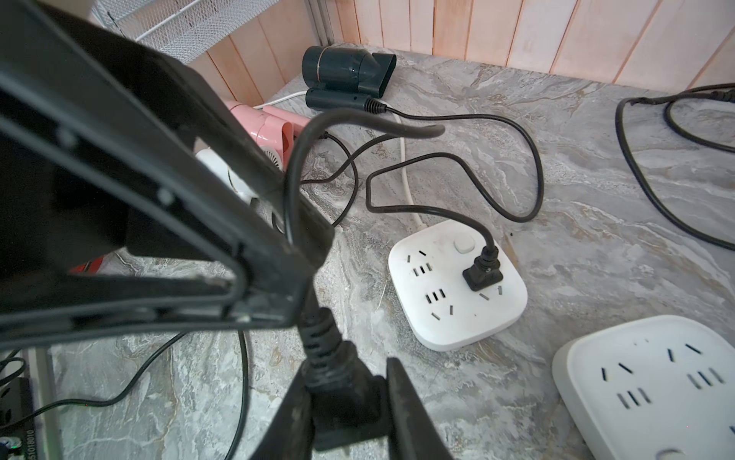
Along the approach vector, what's the offset from the TCP to the seated plug located at (x=481, y=274) in centimeters? Roughly is fine.
=> 10
The free strip located at (x=652, y=430), the black plug located at (x=345, y=410): which is nearer to the fingertips?
=> black plug
The used strip located at (x=458, y=331) within 8 centimeters of the fingers' ends? True or false?
=> False.
